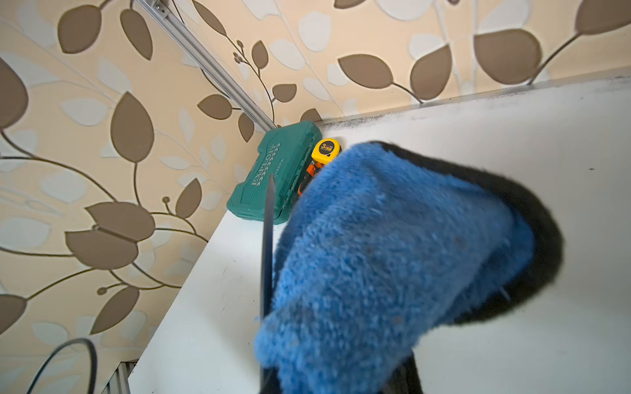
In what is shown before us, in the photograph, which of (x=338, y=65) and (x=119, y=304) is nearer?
(x=338, y=65)

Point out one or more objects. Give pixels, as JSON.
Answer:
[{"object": "blue rag", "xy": [392, 255]}]

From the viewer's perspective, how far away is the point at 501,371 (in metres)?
0.199

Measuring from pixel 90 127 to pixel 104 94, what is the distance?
7.8 centimetres

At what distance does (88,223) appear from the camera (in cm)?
49.9

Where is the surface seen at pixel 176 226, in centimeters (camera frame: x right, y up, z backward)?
(-40.6, -8.8, -62.1)

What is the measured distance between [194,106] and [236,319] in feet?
1.754

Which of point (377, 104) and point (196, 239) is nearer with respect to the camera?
point (377, 104)

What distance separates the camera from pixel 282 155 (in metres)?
0.508

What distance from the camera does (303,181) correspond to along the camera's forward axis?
475 millimetres

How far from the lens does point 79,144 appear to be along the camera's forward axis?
482 millimetres

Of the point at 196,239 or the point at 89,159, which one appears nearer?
the point at 89,159

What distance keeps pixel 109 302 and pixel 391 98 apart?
79.3cm

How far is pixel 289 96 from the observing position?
60.3 cm

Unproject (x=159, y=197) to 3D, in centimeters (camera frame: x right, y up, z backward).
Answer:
(-42.9, -1.2, -58.8)

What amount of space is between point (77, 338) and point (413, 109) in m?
0.878

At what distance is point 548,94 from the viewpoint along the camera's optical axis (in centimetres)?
30.0

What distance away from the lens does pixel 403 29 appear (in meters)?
0.350
